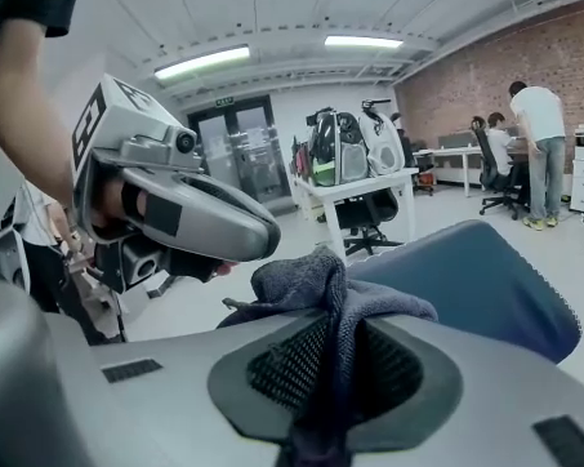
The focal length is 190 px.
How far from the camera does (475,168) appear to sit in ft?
7.812

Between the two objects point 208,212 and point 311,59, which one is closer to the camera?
point 208,212

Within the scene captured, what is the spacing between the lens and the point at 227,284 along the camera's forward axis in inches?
82.69

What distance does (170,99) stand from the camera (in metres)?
3.203

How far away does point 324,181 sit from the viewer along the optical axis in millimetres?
1030

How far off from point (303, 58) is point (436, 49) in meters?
2.586

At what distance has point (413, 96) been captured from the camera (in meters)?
3.289

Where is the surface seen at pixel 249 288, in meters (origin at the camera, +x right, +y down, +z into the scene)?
(-0.414, 0.524, 1.910)

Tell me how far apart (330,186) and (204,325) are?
146.6cm

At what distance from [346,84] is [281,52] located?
203.9cm

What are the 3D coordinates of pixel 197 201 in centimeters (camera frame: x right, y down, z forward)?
(-5.2, -1.6, 10.7)

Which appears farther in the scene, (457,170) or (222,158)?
(222,158)

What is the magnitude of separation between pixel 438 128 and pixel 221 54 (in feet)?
13.453

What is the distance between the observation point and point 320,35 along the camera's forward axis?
2038 mm

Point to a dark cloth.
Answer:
[308, 278]

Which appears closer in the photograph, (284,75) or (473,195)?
(473,195)

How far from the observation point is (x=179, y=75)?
2.586 metres

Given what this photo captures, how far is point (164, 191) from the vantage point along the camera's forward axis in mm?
105
